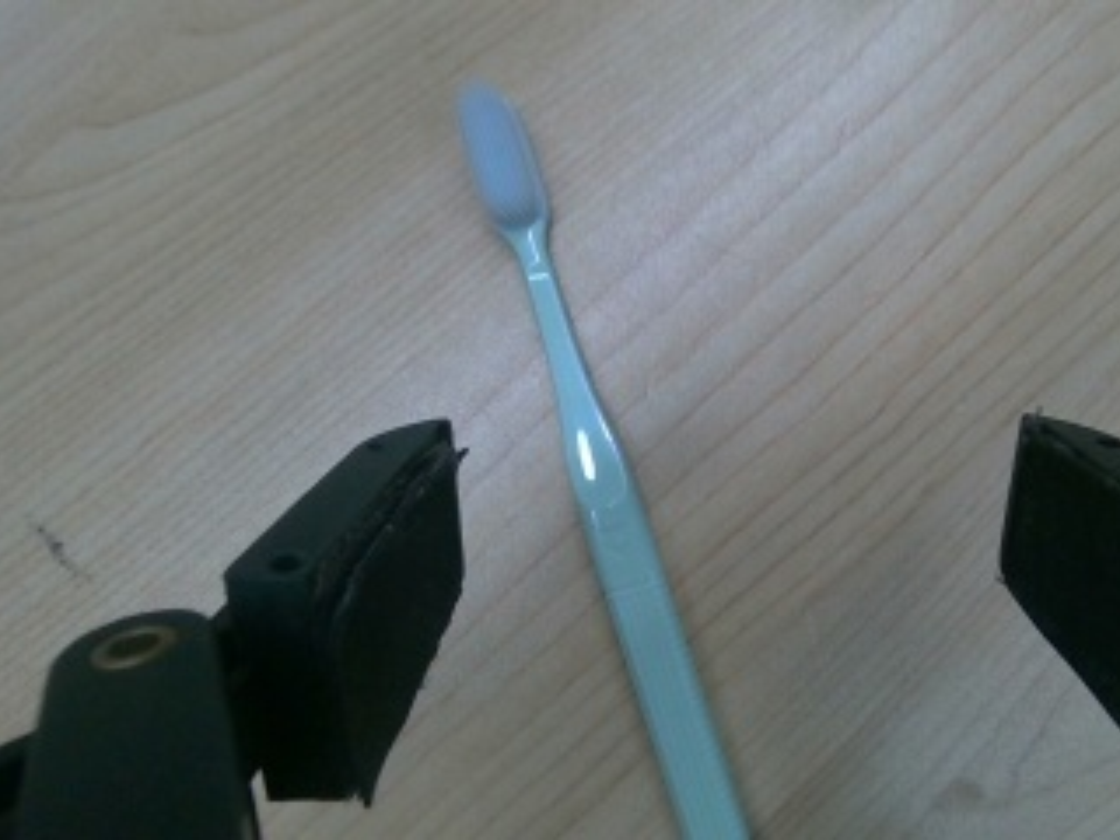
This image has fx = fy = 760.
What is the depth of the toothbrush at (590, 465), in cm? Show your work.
Physical size ~ 1.2 cm
Edge pixels: (569, 472), (622, 455)
Size in pixels = sqrt((622 - 569)**2 + (472 - 455)**2) = 56 px
Depth = focal length * physical size / size in pixels = 760 * 1.2 / 56 = 16.3 cm
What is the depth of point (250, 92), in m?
0.16
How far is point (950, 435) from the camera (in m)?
0.16
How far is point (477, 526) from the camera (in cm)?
15.9
